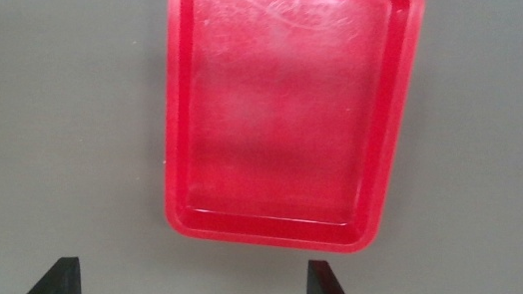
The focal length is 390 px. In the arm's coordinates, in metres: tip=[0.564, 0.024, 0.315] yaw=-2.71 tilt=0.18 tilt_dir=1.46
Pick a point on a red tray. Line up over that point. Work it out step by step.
Red tray: pixel (290, 56)
Going straight down, the gripper lands at: (235, 107)
Offset right in the picture ≈ 0.064 m
Offset up in the picture ≈ 0.062 m
Picture right, in the arm's axes = (cos(yaw), sin(yaw)) = (cos(-2.71), sin(-2.71)) = (-0.908, -0.418)
Picture up, in the arm's axes = (-sin(yaw), cos(yaw)) = (0.418, -0.908)
Move = offset right · picture right + offset up · picture up = 0.064 · (-0.908, -0.418) + 0.062 · (0.418, -0.908) = (-0.032, -0.083) m
Goal = tip + move = (0.564, 0.024) + (-0.032, -0.083) = (0.532, -0.059) m
Distance to move = √((-0.032)² + (-0.083)²) = 0.089 m
Lined up to begin with (within 0.02 m)? 0.089 ≥ 0.02, so no
